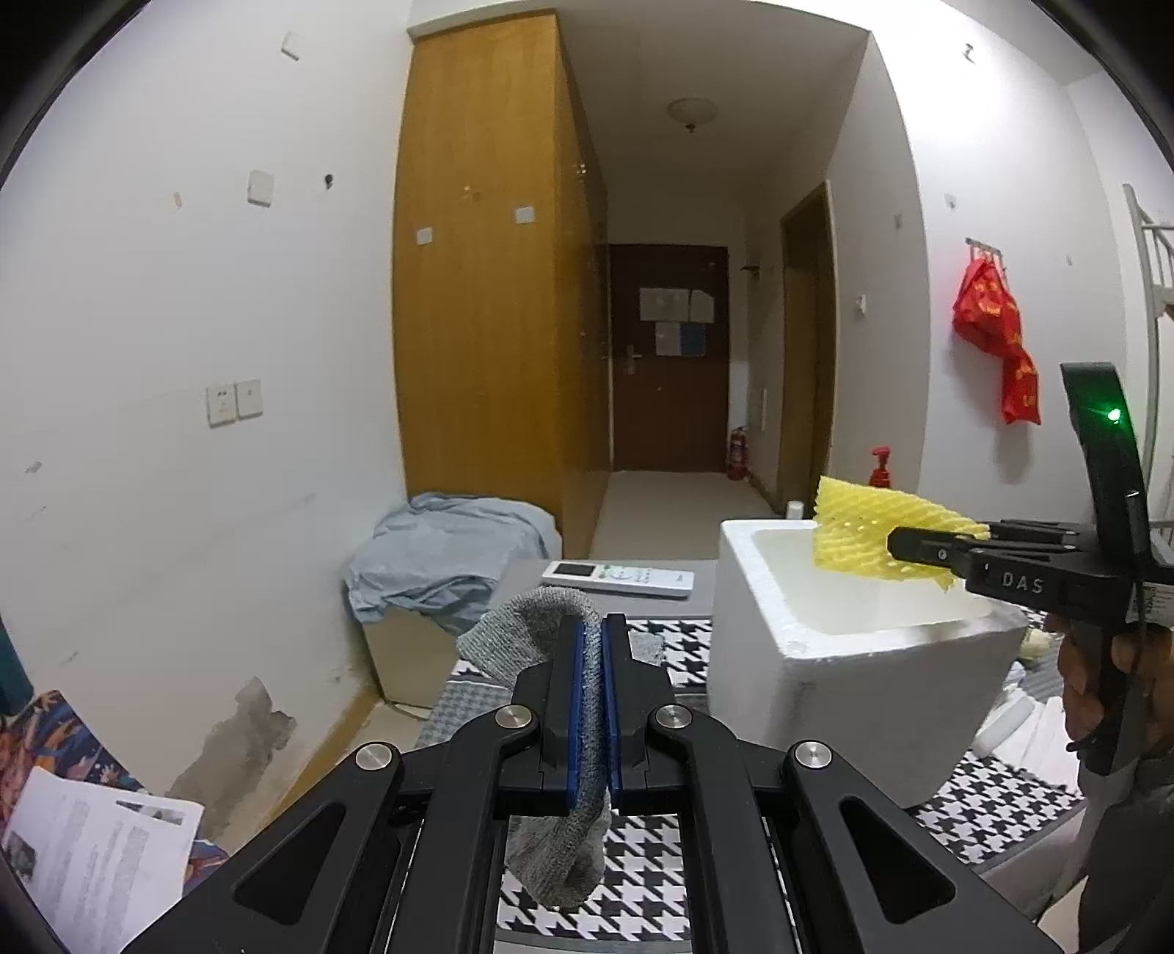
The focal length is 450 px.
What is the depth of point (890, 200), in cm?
114.0
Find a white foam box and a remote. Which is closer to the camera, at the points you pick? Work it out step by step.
White foam box: at (886, 671), depth ~ 17.5 cm
Remote: at (637, 581), depth ~ 56.1 cm
Comparison: 17.5 < 56.1
Answer: white foam box
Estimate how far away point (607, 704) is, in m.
0.09
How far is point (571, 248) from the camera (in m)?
1.63
